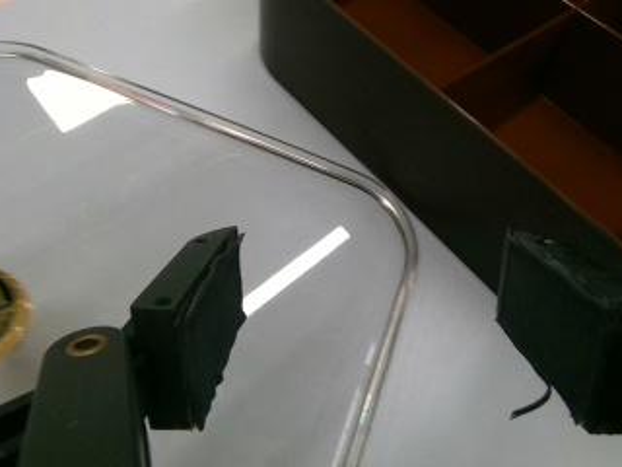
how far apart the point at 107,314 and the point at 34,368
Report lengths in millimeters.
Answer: 28 mm
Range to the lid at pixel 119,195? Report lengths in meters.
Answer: 0.188 m
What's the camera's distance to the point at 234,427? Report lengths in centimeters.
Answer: 14.7 cm
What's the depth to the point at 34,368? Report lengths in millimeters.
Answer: 151 mm
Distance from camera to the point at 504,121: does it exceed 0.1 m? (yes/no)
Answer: yes
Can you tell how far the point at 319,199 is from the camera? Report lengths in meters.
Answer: 0.196 m
